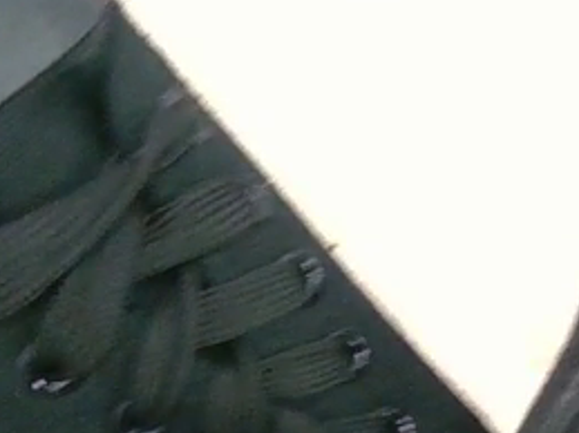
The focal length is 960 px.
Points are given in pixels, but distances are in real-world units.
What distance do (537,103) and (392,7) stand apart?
0.208 ft

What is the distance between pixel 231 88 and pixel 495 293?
3.77 inches

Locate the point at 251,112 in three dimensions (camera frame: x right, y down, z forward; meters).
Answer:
(-0.007, -0.024, 0.241)

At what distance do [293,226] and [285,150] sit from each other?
0.220ft

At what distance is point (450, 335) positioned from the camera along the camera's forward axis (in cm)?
26.3

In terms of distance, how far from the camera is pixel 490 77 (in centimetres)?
29.9

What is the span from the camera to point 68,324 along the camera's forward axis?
15.4 centimetres

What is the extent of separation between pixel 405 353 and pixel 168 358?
0.152ft

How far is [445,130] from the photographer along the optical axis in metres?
0.281

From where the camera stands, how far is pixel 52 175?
0.529ft

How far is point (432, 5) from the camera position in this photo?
28.9 cm

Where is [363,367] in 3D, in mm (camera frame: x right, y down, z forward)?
(13, 27, 174)

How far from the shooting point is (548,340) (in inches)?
11.34

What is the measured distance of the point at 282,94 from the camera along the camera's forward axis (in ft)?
0.813

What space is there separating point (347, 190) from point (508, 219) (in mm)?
62

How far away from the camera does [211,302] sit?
0.165 meters

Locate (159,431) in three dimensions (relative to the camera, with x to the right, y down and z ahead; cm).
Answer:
(-1.9, 3.4, 15.8)
